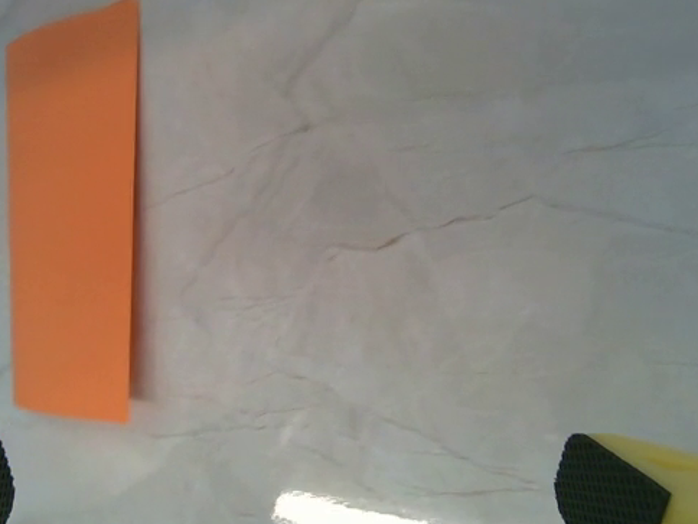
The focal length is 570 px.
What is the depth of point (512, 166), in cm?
17.1
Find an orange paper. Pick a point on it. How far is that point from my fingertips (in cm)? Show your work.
Where the fingertips would meet: at (283, 464), depth ≈ 9.3 cm
Orange paper: at (71, 68), depth ≈ 28.3 cm
Ahead = object depth - fingertip depth = 28.3 - 9.3 = 19.0 cm
Right of the fingertips ≈ -10.3 cm
Down from the fingertips ≈ -12.6 cm
Total distance = √(ahead² + right² + down²) = √(19.0² + (-10.3)² + (-12.6)²) = 25.0 cm
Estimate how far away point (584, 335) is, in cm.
16.0
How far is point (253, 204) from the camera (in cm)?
22.2
